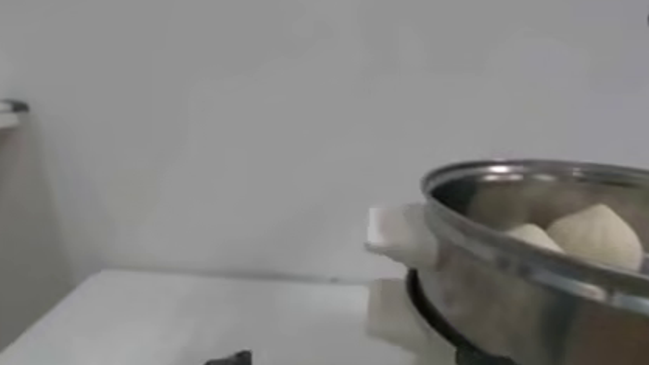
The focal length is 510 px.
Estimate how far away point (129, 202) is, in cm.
68.9
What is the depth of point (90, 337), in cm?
54.6
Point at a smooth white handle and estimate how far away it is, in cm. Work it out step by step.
Pixel: (402, 239)
Edges: (367, 236), (433, 236)
Size in the image = 433 - 367 = 66 px
True size: about 4.2 cm
Depth = focal length * true size / size in the image = 510 * 4.2 / 66 = 32.5 cm
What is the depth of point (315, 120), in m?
0.642
